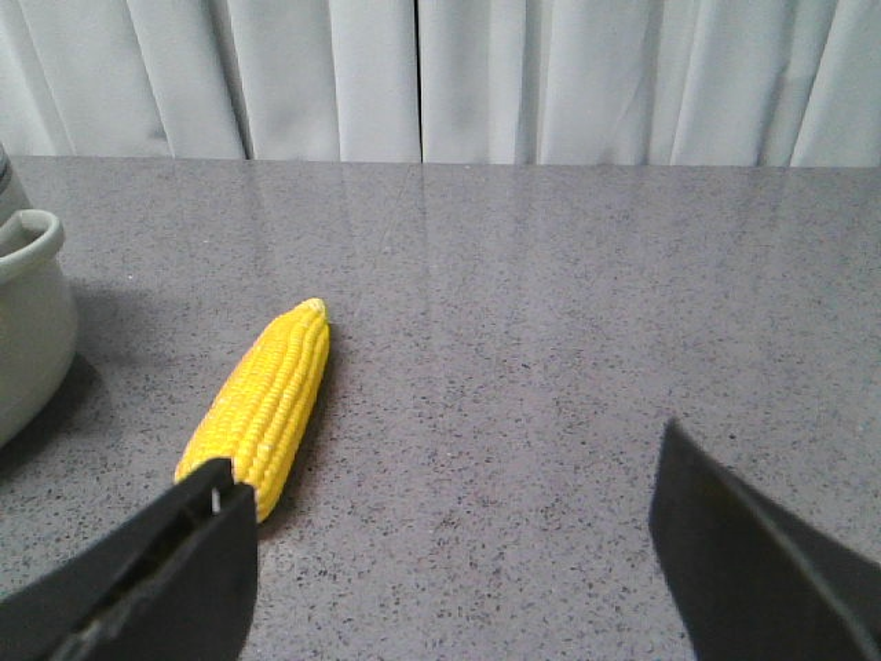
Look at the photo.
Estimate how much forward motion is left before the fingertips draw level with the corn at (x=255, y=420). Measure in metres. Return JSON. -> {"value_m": 0.197}
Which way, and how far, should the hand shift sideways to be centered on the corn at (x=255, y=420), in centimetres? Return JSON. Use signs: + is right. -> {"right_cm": -9.4}
